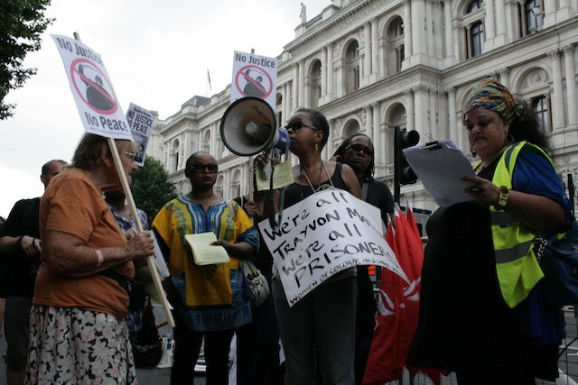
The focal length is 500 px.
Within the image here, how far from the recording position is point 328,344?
278 centimetres

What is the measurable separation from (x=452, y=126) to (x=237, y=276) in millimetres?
22890

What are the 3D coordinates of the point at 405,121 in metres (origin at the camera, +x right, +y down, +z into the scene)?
(6.17, -3.76, 26.25)

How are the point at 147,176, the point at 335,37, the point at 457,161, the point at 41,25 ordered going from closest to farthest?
the point at 457,161, the point at 41,25, the point at 335,37, the point at 147,176

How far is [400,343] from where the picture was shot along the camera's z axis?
352cm

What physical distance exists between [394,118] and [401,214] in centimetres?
2440

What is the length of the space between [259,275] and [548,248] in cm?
220

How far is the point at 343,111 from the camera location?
97.4 feet

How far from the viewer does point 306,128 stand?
10.3ft

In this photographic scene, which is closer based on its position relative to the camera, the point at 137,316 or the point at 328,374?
the point at 328,374

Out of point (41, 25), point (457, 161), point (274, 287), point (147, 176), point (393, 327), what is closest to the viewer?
point (457, 161)

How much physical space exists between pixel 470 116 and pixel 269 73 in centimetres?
258

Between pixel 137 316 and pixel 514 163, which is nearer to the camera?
pixel 514 163

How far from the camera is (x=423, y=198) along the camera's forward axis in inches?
960

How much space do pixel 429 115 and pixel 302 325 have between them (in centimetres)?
2353

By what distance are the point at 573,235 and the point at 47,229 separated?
8.24 ft

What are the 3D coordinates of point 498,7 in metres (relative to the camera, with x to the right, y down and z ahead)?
(9.73, -8.58, 23.08)

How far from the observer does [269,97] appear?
4730 millimetres

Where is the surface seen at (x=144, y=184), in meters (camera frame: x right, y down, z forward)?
(-12.47, -0.70, 42.84)

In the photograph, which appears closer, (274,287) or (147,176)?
(274,287)

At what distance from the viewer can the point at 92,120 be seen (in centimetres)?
275

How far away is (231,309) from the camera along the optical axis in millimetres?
3525

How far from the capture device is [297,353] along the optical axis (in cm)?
286
